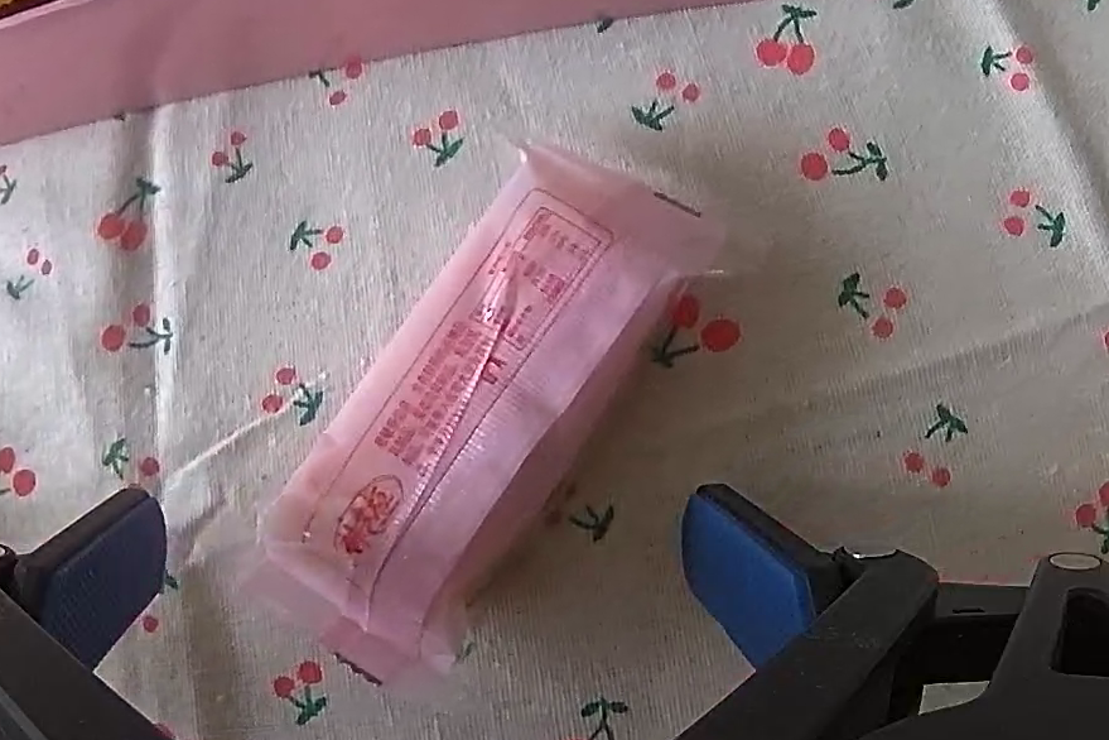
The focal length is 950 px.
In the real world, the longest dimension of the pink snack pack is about 9.6 centimeters.
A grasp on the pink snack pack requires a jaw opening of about 3.6 centimeters.
